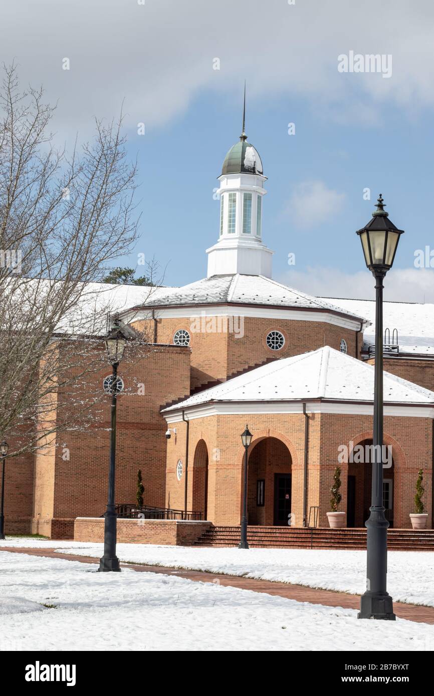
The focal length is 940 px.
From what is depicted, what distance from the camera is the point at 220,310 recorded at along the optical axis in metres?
40.7

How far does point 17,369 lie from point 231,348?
27452mm

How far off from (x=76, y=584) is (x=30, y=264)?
225 inches

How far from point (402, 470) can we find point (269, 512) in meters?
5.52

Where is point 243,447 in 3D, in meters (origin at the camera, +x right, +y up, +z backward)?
(0.96, -3.58, -33.84)

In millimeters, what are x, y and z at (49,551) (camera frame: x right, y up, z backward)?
(-4840, -5868, -27188)

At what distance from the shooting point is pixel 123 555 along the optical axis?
966 inches

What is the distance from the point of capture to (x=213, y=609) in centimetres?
1270

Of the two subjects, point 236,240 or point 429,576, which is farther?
point 236,240

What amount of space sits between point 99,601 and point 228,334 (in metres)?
27.1

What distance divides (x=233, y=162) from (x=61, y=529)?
19.6 metres

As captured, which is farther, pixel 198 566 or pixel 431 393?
pixel 431 393

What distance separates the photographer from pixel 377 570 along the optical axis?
11.7 m

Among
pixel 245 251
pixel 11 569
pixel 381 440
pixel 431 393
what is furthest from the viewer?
pixel 245 251

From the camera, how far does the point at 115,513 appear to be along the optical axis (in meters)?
18.8

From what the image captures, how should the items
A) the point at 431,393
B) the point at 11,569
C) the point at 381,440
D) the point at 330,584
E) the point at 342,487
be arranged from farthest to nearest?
the point at 431,393, the point at 342,487, the point at 11,569, the point at 330,584, the point at 381,440

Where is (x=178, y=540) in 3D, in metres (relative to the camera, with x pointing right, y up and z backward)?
(-1.27, -6.29, -30.83)

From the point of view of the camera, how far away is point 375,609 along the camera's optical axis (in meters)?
11.6

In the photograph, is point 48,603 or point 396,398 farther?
point 396,398

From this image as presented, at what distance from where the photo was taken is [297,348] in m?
41.2

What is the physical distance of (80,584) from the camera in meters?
16.2

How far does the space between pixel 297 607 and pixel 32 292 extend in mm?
5974

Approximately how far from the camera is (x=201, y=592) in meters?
14.8
